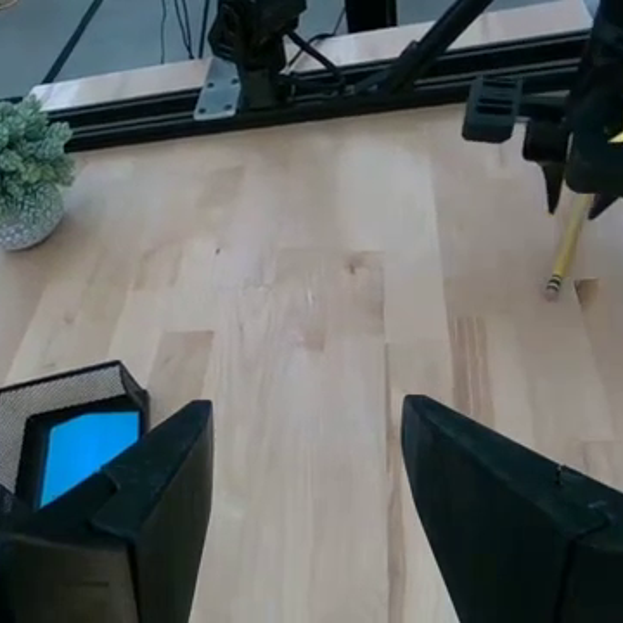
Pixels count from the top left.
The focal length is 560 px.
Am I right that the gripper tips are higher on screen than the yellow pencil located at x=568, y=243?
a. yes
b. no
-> b.
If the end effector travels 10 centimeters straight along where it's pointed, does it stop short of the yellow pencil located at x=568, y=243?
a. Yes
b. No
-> a.
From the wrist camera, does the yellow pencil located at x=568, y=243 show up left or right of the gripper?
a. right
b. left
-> a.
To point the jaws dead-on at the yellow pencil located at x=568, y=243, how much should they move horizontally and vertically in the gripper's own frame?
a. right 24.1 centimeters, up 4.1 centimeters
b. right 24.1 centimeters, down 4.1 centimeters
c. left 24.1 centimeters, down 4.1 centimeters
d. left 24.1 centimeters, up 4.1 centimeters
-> b.
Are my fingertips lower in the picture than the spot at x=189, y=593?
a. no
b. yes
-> a.
